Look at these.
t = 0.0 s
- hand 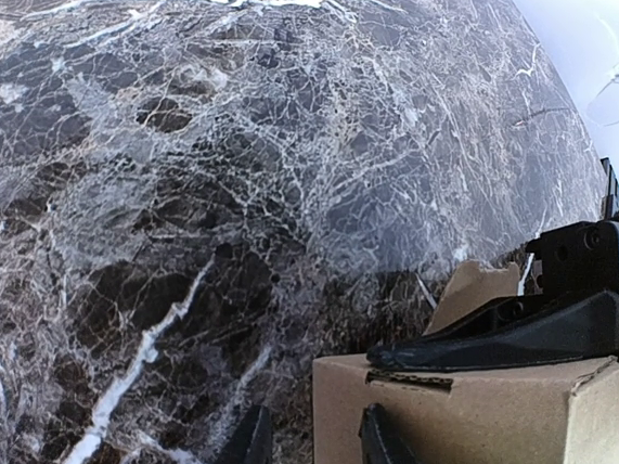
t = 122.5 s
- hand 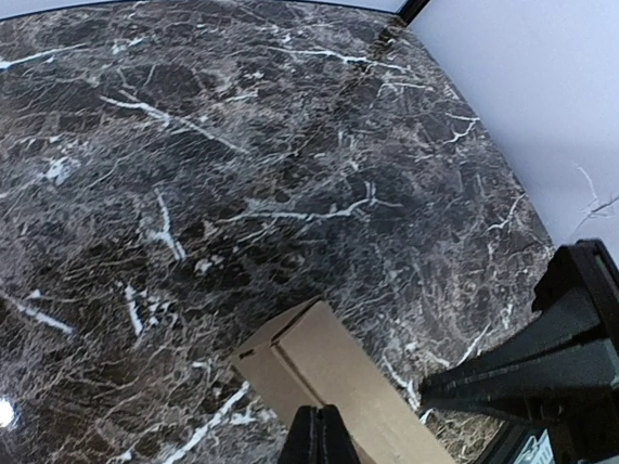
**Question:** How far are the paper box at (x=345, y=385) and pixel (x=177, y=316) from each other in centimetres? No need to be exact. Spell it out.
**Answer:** Fourteen centimetres

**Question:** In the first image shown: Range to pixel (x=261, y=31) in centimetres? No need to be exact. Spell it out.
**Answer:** Fifteen centimetres

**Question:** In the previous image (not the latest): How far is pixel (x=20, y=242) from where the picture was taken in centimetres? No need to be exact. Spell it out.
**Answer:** Nine centimetres

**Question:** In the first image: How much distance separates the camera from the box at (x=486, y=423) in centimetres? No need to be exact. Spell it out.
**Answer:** Seven centimetres

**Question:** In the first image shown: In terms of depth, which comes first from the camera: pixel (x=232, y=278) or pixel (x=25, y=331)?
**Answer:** Pixel (x=25, y=331)

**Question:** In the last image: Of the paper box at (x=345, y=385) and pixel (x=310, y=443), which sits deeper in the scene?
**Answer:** The paper box at (x=345, y=385)

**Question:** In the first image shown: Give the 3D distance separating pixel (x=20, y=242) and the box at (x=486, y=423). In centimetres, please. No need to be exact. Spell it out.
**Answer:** Thirteen centimetres

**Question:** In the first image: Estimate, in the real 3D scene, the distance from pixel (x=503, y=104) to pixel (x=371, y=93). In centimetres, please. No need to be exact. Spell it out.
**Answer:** Sixteen centimetres

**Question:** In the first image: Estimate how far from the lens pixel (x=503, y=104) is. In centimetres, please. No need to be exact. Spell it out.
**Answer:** Twenty-seven centimetres

